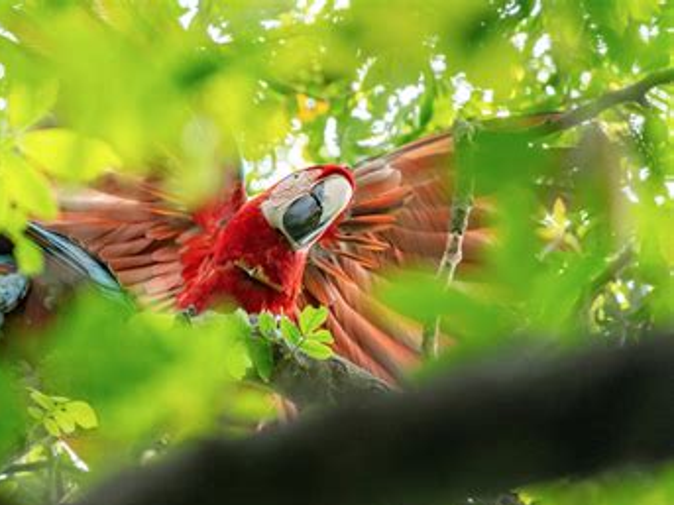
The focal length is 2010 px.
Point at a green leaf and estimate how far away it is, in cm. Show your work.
Location: (67, 154)
Endpoints: (20, 144), (120, 166)
Apparent size = √((120 - 20)² + (166 - 144)²) = 102 px
Real size ≈ 8.6 cm
Distance from the camera = focal length × real size / apparent size = 2010 × 8.6 / 102 = 169.5 cm
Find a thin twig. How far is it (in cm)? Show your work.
Location: (452, 236)
Endpoints: (431, 356), (472, 126)
Apparent size = √((472 - 431)² + (356 - 126)²) = 234 px
Real size ≈ 23.4 cm
Distance from the camera = focal length × real size / apparent size = 2010 × 23.4 / 234 = 201.0 cm
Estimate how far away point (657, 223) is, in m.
1.81
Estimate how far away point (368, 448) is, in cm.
115.8
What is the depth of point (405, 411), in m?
1.16
